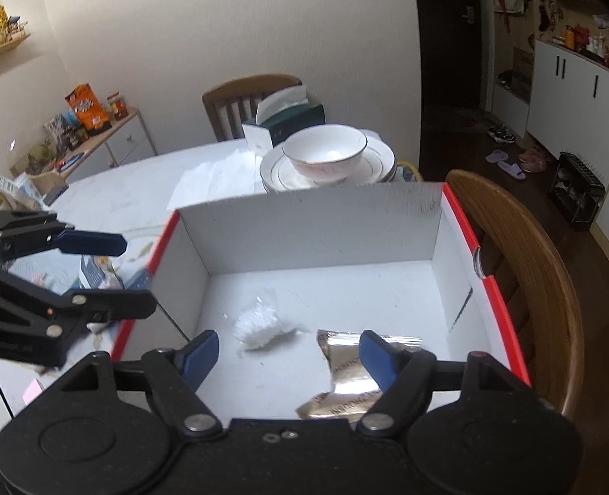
The scene depth at pixel (106, 78) is 1037 millimeters.
From the viewpoint of this photo, pixel (375, 207) is 286 millimeters away.
In camera coordinates, pixel (189, 88) has a depth of 1127 millimeters.
In terms of distance to the camera, between pixel (225, 60) and pixel (217, 219) the larger belongs to pixel (225, 60).
The z-distance from the camera to pixel (342, 385) is 216 millimeters.
The direct distance between pixel (342, 385) and pixel (457, 262) works out to 143 millimeters.
The photo places pixel (457, 262) at a depth of 240 millimeters.
